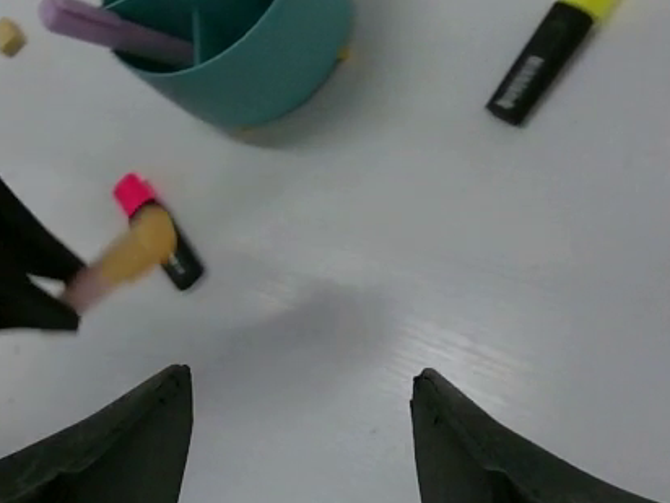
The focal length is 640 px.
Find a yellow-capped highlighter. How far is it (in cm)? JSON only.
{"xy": [587, 2], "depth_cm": 35.9}
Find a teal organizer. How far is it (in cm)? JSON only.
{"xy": [283, 46], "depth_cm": 37.5}
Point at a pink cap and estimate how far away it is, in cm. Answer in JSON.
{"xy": [135, 192], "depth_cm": 47.3}
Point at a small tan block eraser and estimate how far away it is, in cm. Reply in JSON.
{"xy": [8, 34], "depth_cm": 59.4}
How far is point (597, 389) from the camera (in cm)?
32.5
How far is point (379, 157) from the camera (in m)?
0.41
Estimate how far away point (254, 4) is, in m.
0.39
